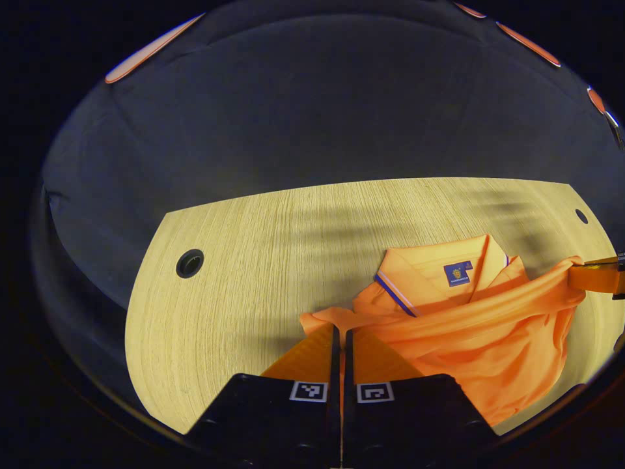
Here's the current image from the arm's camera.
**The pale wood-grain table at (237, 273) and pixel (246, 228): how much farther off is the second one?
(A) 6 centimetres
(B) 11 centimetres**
A

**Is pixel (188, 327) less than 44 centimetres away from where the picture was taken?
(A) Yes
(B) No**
A

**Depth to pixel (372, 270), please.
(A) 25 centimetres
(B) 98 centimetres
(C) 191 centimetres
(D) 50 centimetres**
A

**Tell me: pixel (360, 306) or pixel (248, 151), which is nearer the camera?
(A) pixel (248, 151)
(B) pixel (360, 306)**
B

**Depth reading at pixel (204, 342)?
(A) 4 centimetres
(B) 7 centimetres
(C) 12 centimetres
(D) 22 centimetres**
D

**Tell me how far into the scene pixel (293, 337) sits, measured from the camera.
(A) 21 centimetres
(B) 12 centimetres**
A

